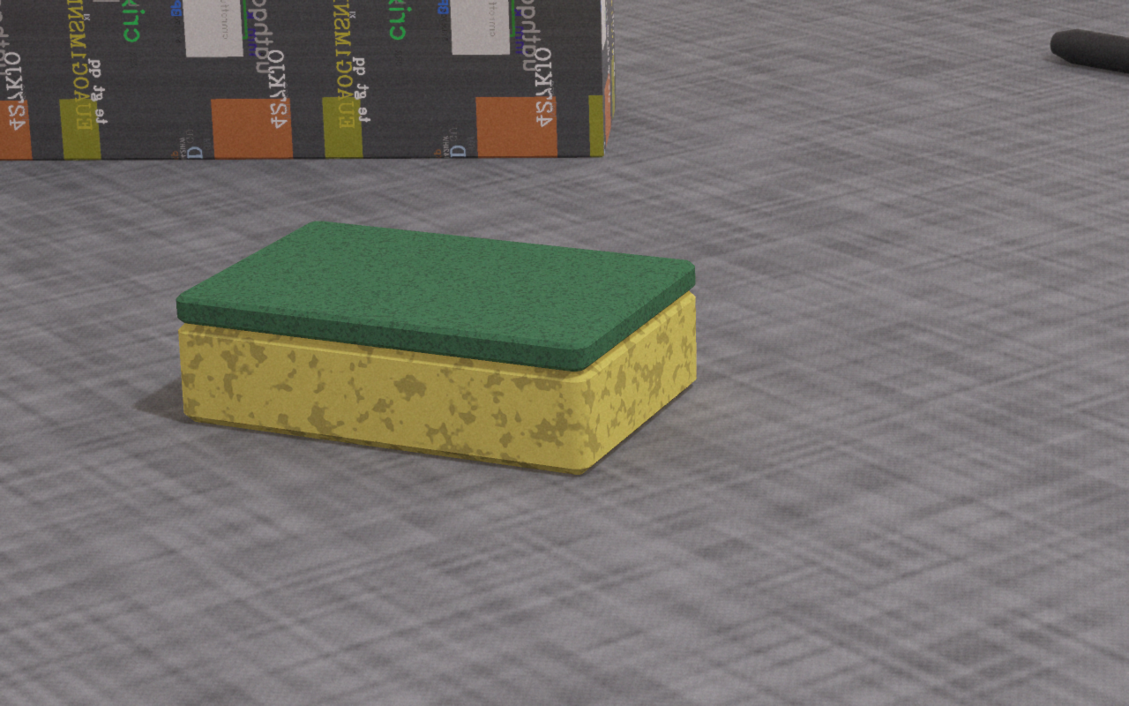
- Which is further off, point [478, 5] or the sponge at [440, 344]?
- Point [478, 5].
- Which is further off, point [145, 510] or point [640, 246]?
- Point [640, 246].
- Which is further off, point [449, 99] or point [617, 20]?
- Point [617, 20].
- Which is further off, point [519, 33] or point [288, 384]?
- Point [519, 33].
